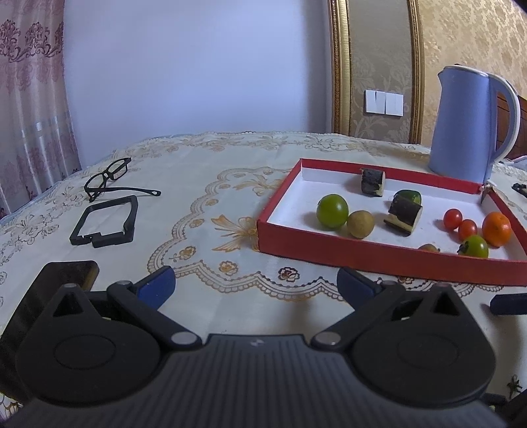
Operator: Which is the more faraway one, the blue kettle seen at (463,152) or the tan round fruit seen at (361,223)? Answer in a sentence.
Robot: Comparing the blue kettle seen at (463,152) with the tan round fruit seen at (361,223), the object at greater depth is the blue kettle.
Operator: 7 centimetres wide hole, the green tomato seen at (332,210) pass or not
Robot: yes
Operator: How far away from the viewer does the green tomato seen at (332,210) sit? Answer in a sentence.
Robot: The camera sees the green tomato seen at (332,210) at a depth of 24.0 centimetres.
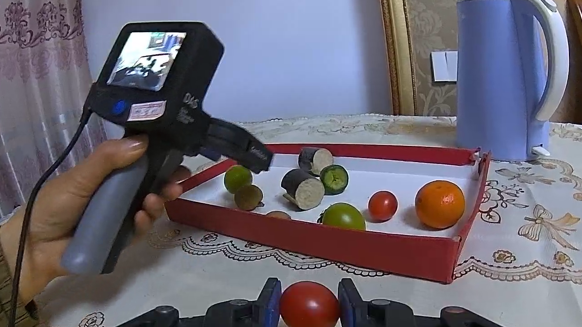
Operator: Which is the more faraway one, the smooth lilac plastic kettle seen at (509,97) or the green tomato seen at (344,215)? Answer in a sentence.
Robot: Comparing the smooth lilac plastic kettle seen at (509,97) with the green tomato seen at (344,215), the object at greater depth is the smooth lilac plastic kettle.
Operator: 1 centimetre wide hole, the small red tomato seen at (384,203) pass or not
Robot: no
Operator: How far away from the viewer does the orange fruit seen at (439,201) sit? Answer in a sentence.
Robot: The camera sees the orange fruit seen at (439,201) at a depth of 26.1 centimetres.
